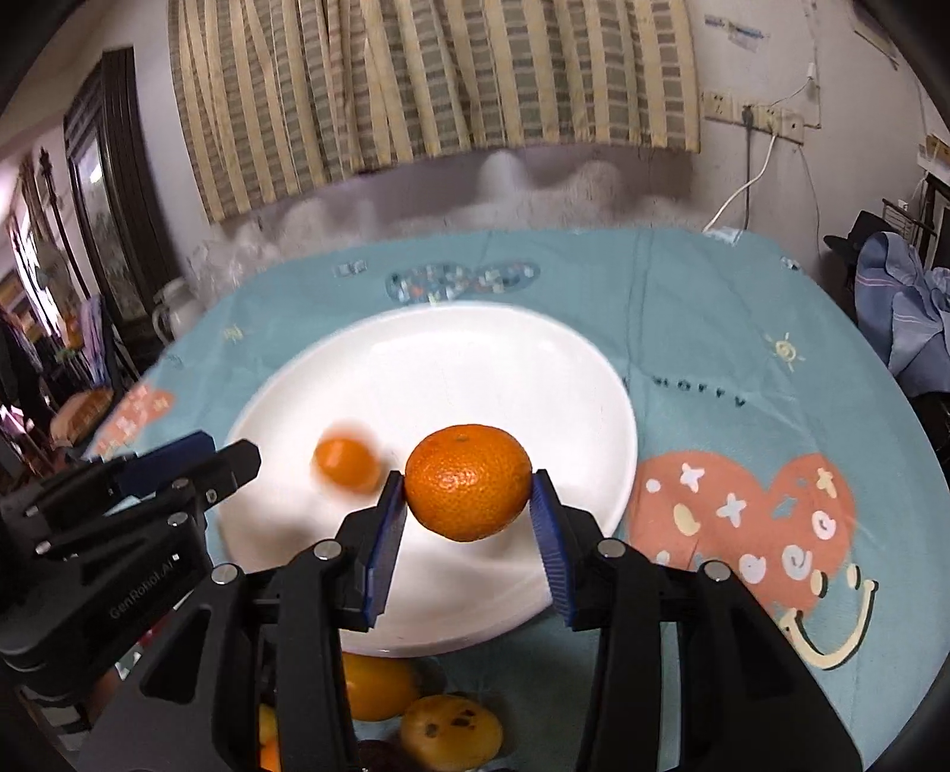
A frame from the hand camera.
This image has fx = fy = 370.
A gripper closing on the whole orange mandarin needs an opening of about 0.040 m.
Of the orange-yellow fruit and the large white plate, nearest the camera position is the orange-yellow fruit.
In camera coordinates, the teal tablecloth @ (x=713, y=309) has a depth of 0.273 m.
